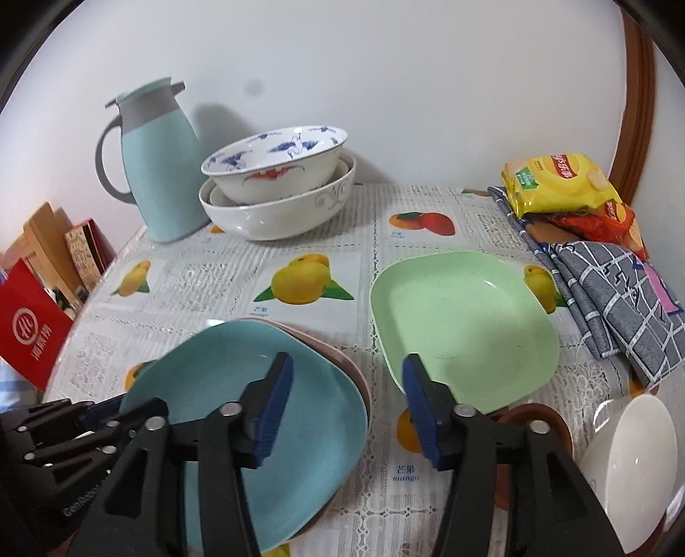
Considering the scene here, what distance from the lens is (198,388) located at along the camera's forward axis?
165 mm

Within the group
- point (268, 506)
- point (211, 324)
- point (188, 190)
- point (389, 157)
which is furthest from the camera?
point (389, 157)

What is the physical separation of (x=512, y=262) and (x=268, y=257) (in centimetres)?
27.0

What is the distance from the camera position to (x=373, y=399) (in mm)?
171

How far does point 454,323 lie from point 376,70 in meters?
0.355

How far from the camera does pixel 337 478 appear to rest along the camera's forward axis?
0.379 feet

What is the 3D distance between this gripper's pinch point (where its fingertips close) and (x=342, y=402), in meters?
0.032

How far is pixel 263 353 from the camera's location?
0.583 ft

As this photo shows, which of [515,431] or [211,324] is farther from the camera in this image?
[211,324]

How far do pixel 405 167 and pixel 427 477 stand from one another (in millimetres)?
410

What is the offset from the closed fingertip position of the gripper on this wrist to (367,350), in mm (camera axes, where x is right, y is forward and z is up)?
(13, 68, -8)

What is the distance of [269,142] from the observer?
331 mm

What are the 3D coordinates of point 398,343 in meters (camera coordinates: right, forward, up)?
(0.039, 0.198, -0.040)

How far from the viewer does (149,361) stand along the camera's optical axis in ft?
0.625

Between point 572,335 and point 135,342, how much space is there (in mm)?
442

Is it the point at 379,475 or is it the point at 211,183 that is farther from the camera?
the point at 211,183

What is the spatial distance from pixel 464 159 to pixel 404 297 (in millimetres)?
298

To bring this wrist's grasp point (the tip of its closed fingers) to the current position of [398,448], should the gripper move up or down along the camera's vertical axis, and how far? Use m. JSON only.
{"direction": "down", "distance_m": 0.064}

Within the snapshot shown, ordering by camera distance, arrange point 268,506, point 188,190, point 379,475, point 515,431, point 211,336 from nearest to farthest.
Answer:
point 515,431, point 268,506, point 379,475, point 211,336, point 188,190

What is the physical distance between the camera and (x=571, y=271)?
0.198 m

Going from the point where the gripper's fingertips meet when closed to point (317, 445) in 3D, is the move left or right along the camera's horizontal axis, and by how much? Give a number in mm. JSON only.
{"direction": "left", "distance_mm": 19}

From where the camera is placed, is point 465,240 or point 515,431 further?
point 465,240

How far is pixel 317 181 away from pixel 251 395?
0.783 feet

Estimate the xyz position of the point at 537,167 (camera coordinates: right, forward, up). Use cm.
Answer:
(27.1, 27.4, 17.9)

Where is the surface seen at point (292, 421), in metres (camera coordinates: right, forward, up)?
(-0.035, 0.151, -0.082)

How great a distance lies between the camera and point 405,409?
164 millimetres

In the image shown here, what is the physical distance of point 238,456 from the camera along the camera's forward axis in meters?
0.061
